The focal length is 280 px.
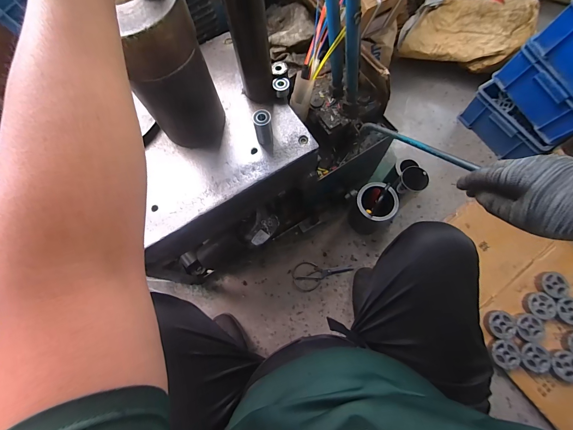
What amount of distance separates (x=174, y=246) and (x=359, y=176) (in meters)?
0.663

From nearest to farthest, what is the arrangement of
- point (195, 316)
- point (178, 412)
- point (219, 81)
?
1. point (178, 412)
2. point (195, 316)
3. point (219, 81)

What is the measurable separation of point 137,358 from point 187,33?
41.8 cm

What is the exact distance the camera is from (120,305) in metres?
0.193

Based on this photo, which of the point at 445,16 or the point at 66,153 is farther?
the point at 445,16

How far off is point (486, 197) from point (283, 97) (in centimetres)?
43.8

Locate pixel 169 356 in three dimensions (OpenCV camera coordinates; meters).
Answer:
(-0.176, 0.211, 0.416)

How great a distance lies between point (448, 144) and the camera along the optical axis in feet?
3.595

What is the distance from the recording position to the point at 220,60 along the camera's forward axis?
2.114ft

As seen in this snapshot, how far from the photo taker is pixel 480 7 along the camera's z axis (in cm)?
104.9

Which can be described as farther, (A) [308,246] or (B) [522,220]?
(A) [308,246]

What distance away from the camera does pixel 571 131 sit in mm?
823

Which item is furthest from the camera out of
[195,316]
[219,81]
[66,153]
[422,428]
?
[219,81]

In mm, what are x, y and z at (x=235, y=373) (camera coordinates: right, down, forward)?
(-91, 280, 493)

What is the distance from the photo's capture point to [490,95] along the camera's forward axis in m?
0.974

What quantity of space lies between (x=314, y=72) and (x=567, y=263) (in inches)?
38.25

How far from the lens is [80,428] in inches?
6.08

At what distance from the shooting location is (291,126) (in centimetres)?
58.8

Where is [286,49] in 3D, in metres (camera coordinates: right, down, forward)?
(0.000, -0.430, 0.724)

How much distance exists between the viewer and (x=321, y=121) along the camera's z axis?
0.693m

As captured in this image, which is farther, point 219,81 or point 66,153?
point 219,81

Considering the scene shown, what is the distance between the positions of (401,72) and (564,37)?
0.503 m

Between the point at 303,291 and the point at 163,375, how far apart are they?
2.428ft
